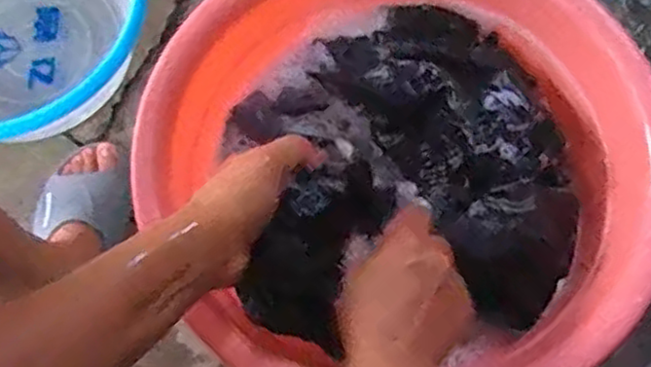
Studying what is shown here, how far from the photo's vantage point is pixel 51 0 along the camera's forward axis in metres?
1.044

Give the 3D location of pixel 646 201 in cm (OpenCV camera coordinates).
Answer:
(27.1, 1.6, 58.1)

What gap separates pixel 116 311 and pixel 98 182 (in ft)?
1.536

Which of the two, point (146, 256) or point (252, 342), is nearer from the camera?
point (146, 256)

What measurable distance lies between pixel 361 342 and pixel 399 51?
1.095 ft

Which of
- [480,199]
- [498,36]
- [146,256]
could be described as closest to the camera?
[146,256]

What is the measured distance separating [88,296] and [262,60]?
1.124 feet

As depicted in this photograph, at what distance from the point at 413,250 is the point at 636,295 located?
0.178 meters

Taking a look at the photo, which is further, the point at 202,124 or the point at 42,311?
the point at 202,124

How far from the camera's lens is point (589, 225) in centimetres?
63.0

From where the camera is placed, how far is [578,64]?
65.8 cm

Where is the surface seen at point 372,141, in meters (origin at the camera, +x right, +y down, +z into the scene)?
(0.047, -0.042, 0.692)

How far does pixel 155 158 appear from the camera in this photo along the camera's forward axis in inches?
24.12

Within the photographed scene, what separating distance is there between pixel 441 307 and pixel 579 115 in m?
0.275

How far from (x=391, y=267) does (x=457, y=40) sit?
0.979 ft

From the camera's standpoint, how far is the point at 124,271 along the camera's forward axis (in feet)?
1.465

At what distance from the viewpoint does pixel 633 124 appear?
610mm

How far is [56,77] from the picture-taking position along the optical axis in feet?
3.284

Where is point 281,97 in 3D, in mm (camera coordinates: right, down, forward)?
(-46, -89, 714)

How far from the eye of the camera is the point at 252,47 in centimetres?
68.6

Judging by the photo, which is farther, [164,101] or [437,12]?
[437,12]

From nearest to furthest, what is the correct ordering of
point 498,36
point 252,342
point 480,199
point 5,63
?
point 252,342, point 480,199, point 498,36, point 5,63

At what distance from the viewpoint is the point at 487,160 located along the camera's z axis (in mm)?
621
